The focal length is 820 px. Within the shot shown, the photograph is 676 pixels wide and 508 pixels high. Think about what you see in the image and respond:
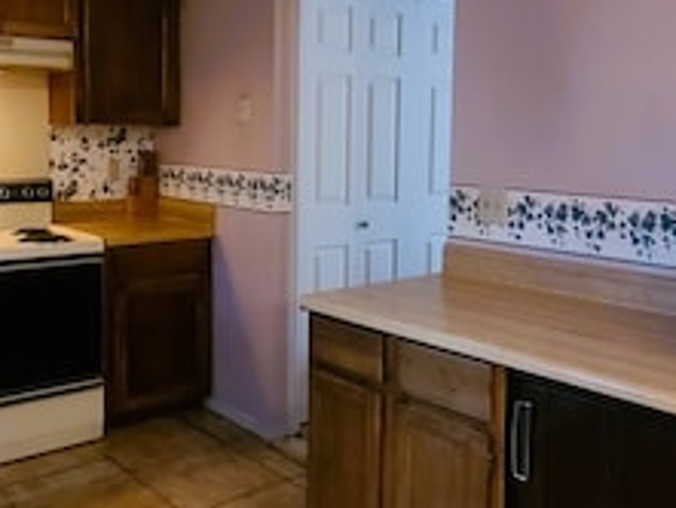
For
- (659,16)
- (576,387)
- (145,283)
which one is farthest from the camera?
(145,283)

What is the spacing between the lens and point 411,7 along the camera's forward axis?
3.85 metres

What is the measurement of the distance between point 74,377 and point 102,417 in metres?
0.24

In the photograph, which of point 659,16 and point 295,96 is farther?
point 295,96

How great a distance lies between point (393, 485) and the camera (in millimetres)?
2184

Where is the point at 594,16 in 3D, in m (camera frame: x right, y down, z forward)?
(0.71, -0.66, 2.26)

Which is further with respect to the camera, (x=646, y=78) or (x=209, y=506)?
(x=209, y=506)

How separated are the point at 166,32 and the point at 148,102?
0.35 metres

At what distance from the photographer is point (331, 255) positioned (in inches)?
144

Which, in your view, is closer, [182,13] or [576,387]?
[576,387]

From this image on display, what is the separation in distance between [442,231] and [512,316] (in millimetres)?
2117

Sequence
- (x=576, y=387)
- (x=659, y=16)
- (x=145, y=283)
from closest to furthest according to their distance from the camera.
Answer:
(x=576, y=387) < (x=659, y=16) < (x=145, y=283)

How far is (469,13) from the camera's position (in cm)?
256

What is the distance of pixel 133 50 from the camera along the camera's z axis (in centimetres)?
371

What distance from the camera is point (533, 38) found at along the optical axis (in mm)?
2403

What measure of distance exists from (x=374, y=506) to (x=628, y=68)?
1.35 meters

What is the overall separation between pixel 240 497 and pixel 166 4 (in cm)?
224

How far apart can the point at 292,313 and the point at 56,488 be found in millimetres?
1123

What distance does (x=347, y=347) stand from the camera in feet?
7.43

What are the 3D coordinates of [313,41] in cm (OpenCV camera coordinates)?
(-11, -91, 342)

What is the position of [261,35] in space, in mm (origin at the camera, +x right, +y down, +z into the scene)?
(-332, -940, 3440)

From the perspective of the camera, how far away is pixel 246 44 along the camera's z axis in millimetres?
3524

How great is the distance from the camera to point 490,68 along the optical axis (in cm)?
253
